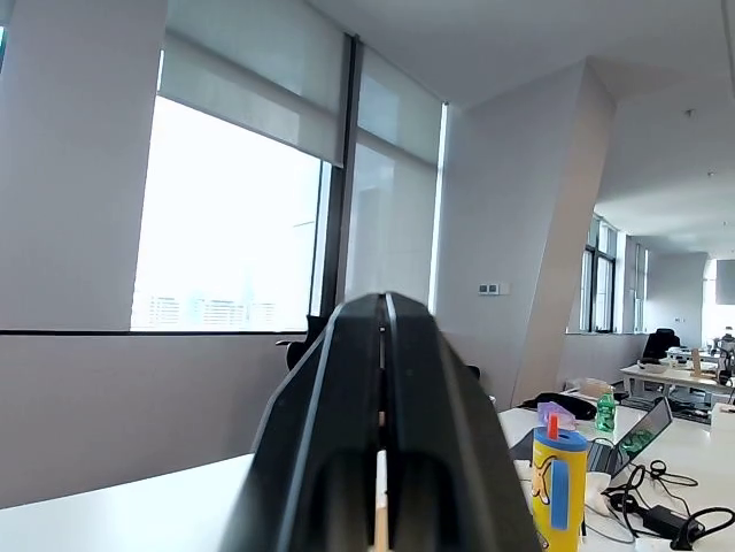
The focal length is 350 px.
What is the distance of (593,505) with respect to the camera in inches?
29.98

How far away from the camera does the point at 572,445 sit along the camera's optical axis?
575 mm

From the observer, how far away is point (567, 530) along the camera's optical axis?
56.7cm

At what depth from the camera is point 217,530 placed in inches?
23.38

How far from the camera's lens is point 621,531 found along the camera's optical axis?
2.239 ft

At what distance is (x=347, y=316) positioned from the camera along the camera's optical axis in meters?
0.08

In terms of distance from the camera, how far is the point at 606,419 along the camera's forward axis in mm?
1286

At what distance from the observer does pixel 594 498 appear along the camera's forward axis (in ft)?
2.55

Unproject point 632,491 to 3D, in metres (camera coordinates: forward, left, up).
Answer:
(0.813, -0.609, -0.466)

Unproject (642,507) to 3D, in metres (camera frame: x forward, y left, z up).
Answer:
(0.740, -0.579, -0.461)

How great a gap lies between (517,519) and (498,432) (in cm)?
1.4

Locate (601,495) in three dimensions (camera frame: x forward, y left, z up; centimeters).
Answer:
(79.7, -52.4, -46.3)

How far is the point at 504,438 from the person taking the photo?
0.06 meters
